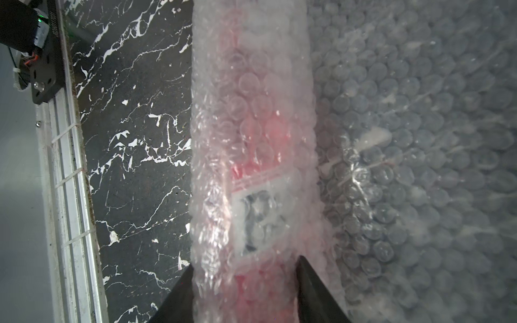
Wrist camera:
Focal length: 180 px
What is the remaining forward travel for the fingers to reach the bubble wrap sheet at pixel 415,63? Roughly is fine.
Approx. 6 centimetres.
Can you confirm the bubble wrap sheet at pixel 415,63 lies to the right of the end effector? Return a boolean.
true
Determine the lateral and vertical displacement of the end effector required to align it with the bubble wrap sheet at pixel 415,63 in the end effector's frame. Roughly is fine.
Right: 9 centimetres and up: 9 centimetres.
